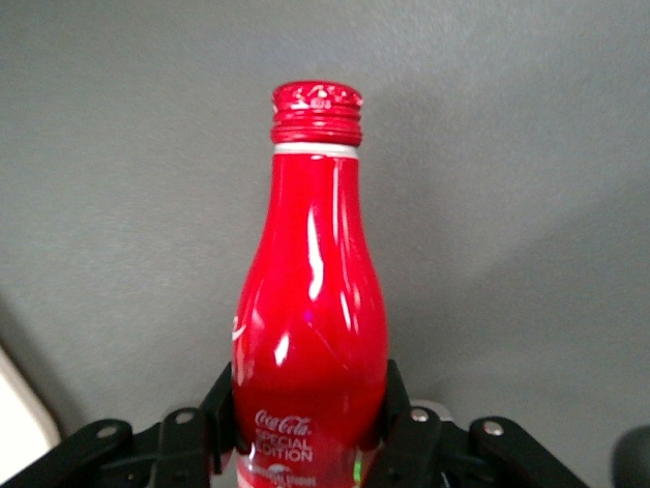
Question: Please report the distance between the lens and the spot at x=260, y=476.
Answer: 114 mm

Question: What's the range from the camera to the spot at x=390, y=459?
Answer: 82 mm

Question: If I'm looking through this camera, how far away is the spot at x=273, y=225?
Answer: 111 mm

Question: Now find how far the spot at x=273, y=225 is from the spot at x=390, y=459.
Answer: 64 mm

